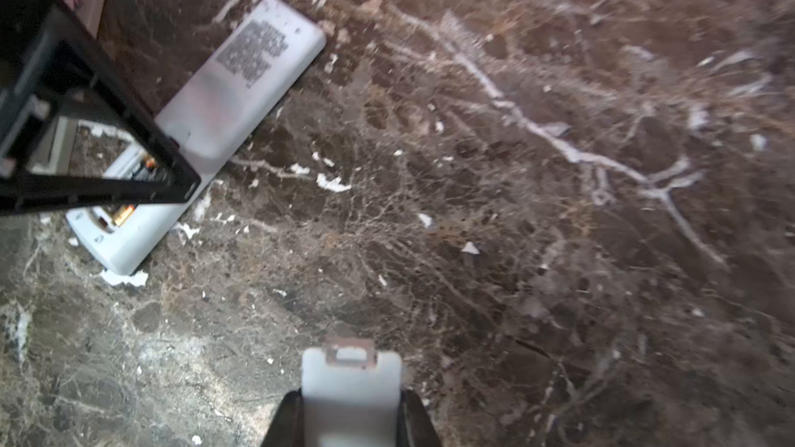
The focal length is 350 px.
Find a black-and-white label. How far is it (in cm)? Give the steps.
Location: (258, 39)
Opposite edges: (232, 73), (276, 28)
Apparent span = sqrt((276 - 232)^2 + (73 - 28)^2) = 63 px
True span: about 3.8 cm
Depth = focal length * true span / apparent span = 350 * 3.8 / 63 = 21.1 cm
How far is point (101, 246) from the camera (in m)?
0.196
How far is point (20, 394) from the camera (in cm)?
20.2
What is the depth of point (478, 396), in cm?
17.6
